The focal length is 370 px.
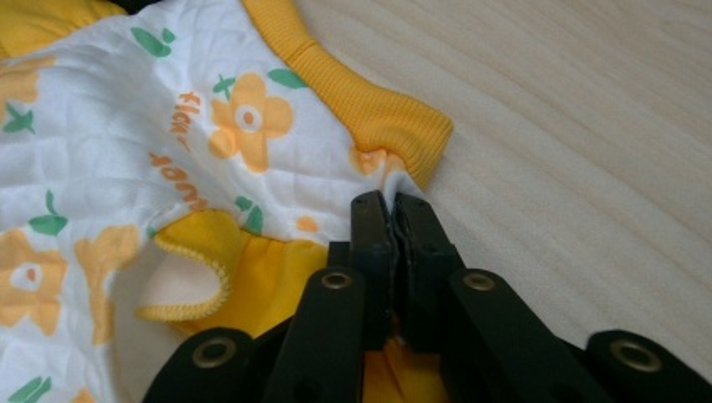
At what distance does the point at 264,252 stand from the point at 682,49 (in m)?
0.158

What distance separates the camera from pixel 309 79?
0.099 m

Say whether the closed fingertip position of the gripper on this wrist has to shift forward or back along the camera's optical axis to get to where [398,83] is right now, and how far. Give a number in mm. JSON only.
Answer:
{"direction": "forward", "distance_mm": 20}

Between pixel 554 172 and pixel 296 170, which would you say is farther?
pixel 554 172

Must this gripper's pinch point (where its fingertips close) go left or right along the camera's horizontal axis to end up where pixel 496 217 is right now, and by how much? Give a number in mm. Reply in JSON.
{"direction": "right", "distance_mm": 36}

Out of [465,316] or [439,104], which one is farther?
[439,104]

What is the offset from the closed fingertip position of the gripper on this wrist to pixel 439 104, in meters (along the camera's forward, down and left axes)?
(0.016, -0.041, -0.021)

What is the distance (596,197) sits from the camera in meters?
0.115

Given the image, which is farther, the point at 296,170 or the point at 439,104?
the point at 439,104

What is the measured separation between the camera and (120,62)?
3.82 inches

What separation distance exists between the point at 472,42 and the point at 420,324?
10.8 centimetres

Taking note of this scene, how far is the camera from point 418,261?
0.072 metres

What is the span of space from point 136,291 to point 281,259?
32 millimetres

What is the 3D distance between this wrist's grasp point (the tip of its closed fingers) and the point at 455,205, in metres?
0.025

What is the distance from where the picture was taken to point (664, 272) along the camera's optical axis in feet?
0.352

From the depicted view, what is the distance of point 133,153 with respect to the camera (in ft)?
0.290

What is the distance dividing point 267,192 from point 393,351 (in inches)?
1.94

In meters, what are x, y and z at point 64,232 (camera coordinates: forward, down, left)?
(0.087, 0.008, 0.069)

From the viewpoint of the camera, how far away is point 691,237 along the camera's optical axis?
11.0cm

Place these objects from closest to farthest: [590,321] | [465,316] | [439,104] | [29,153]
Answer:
[465,316], [29,153], [590,321], [439,104]

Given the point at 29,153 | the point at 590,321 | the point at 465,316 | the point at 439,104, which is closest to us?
the point at 465,316

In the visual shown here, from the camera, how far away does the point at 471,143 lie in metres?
0.124

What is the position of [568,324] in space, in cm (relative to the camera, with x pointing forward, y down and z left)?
(10.5, 3.6, -6.2)

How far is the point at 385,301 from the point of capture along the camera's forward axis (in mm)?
76

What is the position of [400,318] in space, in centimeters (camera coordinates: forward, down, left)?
(7.9, 2.5, -1.0)

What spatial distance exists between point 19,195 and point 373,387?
0.315 ft

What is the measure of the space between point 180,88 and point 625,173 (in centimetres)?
14.0
